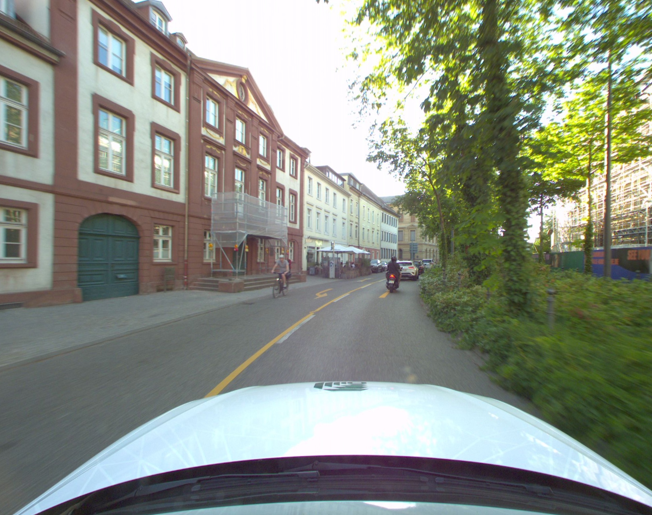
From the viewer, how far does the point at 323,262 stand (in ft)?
93.3

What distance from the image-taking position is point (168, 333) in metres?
7.20

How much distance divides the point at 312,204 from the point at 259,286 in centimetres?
1594

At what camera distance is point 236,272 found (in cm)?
1991

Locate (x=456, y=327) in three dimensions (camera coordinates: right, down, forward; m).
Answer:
(2.68, 1.41, 6.51)

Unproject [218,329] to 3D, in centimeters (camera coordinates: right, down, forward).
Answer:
(-251, 165, 758)

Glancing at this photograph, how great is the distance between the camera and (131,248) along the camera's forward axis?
1351 centimetres

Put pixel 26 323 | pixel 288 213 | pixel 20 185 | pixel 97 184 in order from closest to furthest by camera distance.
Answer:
pixel 26 323, pixel 20 185, pixel 97 184, pixel 288 213

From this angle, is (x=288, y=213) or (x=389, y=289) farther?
(x=288, y=213)

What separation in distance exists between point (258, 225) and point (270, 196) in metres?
5.72

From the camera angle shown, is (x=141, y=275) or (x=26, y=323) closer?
(x=26, y=323)

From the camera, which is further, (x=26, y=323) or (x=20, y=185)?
(x=20, y=185)

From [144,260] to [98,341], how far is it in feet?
27.0

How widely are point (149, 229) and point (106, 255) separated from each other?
2.04 metres

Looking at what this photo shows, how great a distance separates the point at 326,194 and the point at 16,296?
2844 cm

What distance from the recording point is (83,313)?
31.4 feet

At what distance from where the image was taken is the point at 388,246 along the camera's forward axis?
65488mm

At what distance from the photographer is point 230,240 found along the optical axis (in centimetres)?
1878

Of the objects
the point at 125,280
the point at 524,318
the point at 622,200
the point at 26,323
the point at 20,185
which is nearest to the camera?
the point at 524,318

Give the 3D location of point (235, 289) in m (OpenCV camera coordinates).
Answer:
(-4.19, 1.46, 15.12)

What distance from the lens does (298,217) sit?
2845 centimetres

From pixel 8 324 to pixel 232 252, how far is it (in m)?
11.5

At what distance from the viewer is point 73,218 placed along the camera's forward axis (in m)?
11.2
